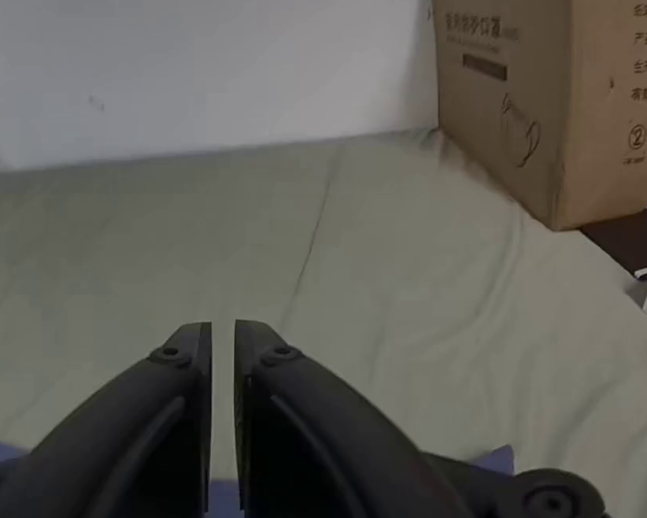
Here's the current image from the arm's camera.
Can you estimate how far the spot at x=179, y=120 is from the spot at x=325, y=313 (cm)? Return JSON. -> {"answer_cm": 79.6}
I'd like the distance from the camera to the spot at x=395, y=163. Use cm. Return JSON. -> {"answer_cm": 96.3}
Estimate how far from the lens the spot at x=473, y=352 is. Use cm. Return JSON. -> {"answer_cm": 47.3}
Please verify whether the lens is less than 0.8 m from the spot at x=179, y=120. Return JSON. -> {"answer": false}
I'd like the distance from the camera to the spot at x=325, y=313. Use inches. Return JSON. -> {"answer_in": 21.3}
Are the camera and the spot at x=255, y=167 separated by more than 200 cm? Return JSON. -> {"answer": false}
